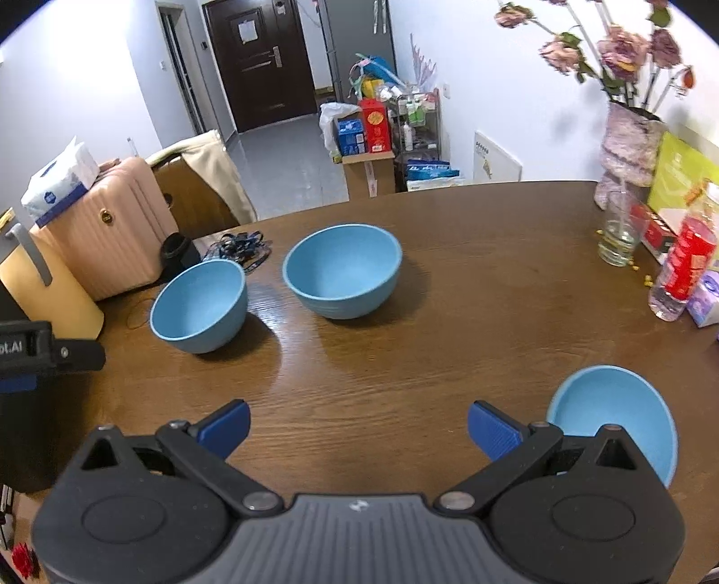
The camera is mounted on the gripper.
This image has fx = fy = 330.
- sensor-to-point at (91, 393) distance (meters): 0.4
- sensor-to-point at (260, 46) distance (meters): 3.1
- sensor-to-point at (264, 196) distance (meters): 2.4
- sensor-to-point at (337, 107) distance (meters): 1.8
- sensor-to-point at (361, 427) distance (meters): 0.3
